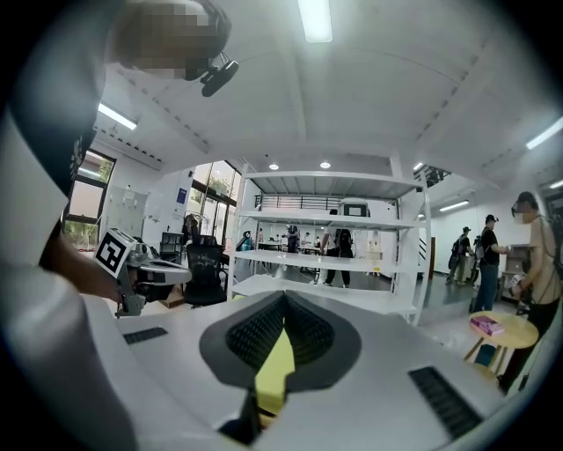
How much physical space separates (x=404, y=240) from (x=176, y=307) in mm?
3306

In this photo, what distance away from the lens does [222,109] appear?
1.438 m

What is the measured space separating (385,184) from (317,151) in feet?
3.956

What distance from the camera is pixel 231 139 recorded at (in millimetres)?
2119

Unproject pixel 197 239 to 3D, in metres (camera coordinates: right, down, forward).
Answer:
(-1.252, 0.196, 1.718)

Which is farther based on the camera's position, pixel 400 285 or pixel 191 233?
pixel 191 233

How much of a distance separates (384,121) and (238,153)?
2387 mm

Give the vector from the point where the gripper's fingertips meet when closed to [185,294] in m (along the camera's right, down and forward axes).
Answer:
(-1.156, 0.757, 1.140)

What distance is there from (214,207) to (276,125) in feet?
16.159

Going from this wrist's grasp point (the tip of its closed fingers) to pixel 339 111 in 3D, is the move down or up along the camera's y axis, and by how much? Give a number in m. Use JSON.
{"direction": "up", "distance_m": 1.556}

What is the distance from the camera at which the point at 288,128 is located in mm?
1808

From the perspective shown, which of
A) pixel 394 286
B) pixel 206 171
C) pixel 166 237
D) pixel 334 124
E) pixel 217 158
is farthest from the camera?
pixel 206 171

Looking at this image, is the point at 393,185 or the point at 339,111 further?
the point at 339,111

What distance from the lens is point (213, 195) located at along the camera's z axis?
538.7cm

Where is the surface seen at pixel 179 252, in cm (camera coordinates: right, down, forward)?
(-333.2, 85.4, 357.4)

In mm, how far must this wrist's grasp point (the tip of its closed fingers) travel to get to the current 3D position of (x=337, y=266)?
1112

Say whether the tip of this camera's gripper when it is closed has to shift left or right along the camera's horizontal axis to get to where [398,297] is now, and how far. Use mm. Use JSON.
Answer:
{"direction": "right", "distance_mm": 1409}

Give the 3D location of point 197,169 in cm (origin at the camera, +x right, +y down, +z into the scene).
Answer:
(-336.1, -216.9, 440.4)

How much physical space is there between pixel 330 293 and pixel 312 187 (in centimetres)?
126.7

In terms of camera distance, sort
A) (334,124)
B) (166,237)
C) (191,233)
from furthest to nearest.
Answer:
(191,233), (166,237), (334,124)

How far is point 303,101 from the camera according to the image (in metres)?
1.307

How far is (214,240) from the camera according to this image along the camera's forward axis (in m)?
1.821

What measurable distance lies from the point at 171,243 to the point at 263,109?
13.803 ft

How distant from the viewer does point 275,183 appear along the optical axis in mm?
1554

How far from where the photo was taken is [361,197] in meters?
1.627

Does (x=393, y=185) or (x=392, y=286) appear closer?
(x=393, y=185)

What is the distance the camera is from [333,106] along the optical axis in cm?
130.0
